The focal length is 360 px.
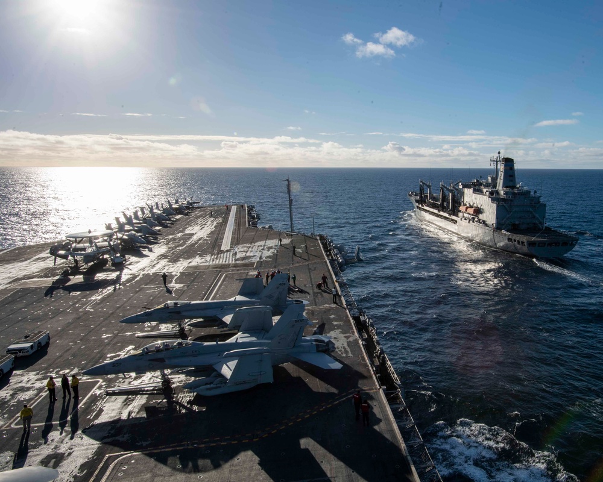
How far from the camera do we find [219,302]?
1344 inches

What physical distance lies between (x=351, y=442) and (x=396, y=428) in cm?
295

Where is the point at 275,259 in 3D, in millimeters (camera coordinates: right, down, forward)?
(-4306, 3118, 58500)

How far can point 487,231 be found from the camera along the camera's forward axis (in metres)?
76.6

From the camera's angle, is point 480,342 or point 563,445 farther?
point 480,342

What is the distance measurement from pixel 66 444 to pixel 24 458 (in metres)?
2.01

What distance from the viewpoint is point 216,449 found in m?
20.5

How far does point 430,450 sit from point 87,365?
27700 millimetres

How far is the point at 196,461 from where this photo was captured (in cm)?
1978

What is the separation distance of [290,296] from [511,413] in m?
23.7

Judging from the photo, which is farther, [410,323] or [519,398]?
[410,323]

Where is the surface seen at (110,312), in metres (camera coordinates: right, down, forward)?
(-21.66, 8.11, 40.44)

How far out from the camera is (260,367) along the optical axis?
81.1ft

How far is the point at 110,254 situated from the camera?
61906 mm

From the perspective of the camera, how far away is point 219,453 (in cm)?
2020

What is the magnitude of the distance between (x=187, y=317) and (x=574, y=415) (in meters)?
33.6

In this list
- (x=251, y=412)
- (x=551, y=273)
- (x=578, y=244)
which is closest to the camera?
(x=251, y=412)

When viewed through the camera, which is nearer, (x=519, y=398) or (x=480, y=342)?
(x=519, y=398)

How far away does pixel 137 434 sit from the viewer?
71.9 feet

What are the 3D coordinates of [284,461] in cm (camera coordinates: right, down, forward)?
(-94, 1208, 1948)

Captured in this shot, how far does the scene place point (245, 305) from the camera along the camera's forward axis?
33625mm

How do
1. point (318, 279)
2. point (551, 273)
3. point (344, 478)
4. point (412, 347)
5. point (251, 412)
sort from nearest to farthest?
point (344, 478) → point (251, 412) → point (412, 347) → point (318, 279) → point (551, 273)

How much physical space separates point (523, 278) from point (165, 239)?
232 ft
